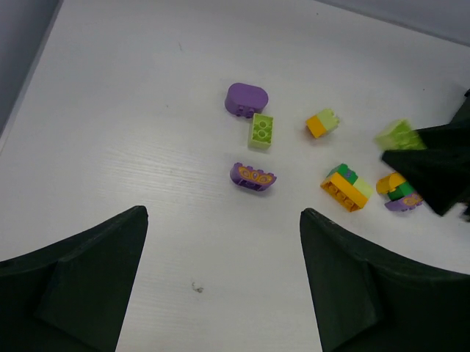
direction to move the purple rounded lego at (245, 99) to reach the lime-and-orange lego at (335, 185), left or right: right
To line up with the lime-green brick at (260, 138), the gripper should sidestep right.
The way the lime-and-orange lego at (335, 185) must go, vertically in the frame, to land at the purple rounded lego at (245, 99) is up.
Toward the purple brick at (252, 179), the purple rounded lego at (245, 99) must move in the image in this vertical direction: down.
